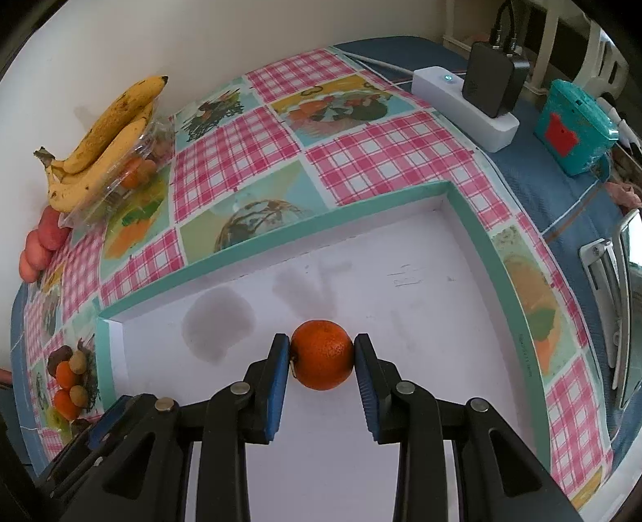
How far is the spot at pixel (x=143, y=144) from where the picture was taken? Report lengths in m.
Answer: 0.189 metres
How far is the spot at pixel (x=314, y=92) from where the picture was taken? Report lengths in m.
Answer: 0.243 metres
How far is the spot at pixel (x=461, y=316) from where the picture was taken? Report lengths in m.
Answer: 0.135 metres
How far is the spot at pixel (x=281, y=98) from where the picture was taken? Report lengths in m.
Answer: 0.251 metres
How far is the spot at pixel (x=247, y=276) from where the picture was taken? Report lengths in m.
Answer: 0.168 metres
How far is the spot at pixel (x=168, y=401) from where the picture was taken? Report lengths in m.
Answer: 0.063 metres
